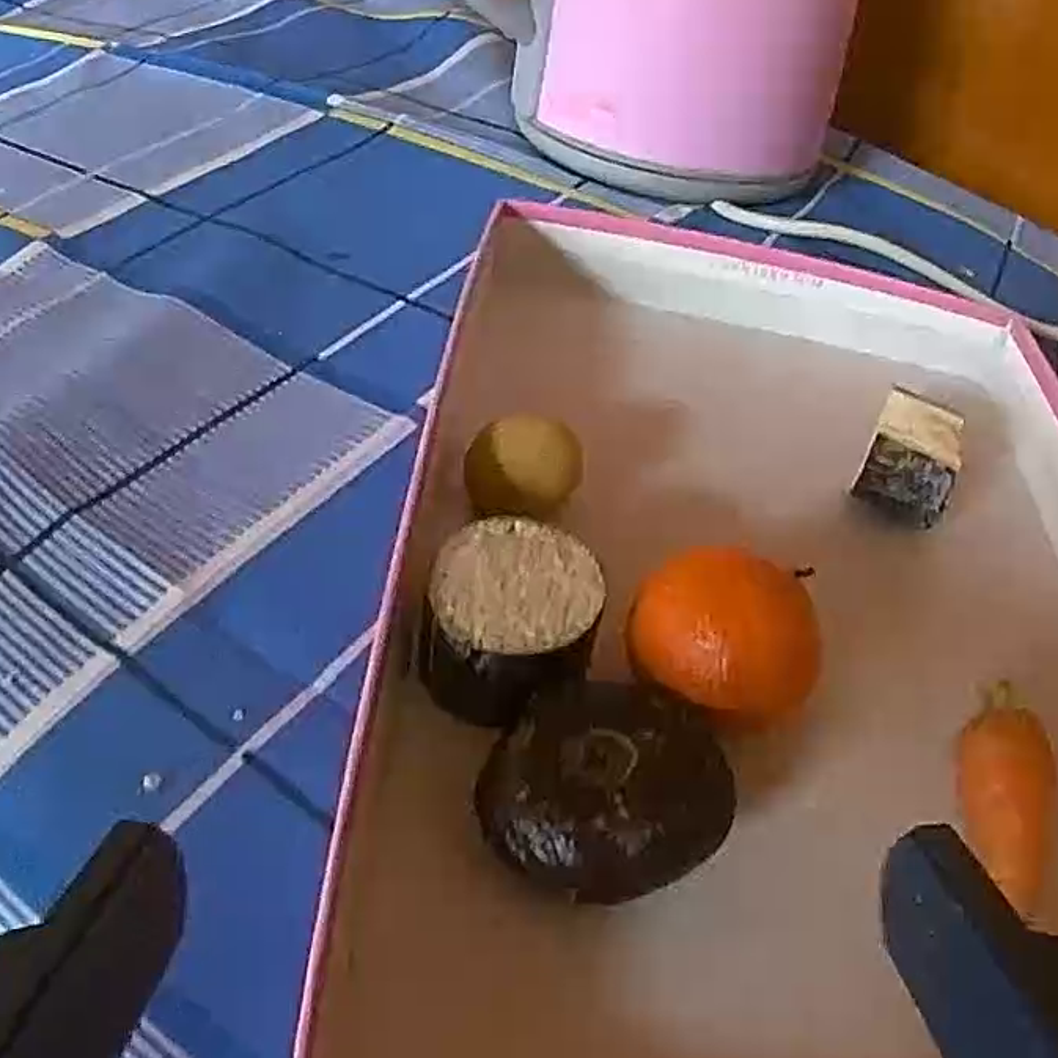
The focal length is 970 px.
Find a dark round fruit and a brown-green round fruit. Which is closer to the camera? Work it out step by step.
Dark round fruit: at (601, 793), depth ≈ 15.8 cm
Brown-green round fruit: at (521, 461), depth ≈ 21.9 cm
Compare the depths: 15.8 < 21.9
Closer to the camera: dark round fruit
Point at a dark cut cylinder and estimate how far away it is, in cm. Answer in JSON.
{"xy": [513, 617], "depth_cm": 17.9}
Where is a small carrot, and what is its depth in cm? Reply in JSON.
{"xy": [1006, 786], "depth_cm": 17.8}
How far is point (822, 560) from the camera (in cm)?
23.8
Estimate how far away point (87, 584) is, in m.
0.200
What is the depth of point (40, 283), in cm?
28.6
